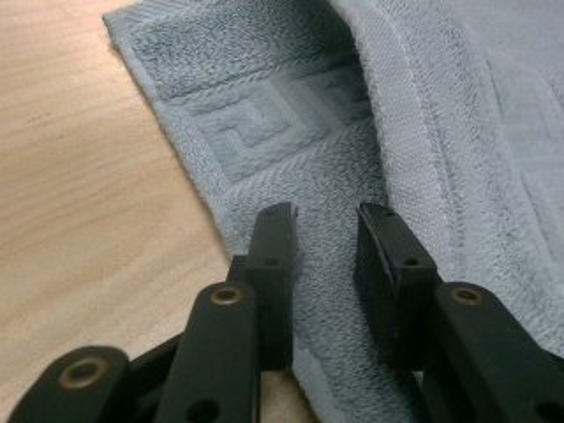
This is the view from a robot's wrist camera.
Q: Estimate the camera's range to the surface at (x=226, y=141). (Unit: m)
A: 0.124
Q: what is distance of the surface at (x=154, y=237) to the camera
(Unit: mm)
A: 117
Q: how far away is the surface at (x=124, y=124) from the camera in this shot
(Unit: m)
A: 0.135
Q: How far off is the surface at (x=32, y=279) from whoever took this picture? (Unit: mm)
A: 104
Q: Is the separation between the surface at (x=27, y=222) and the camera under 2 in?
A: no
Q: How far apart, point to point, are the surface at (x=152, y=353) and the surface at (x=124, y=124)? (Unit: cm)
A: 9.5
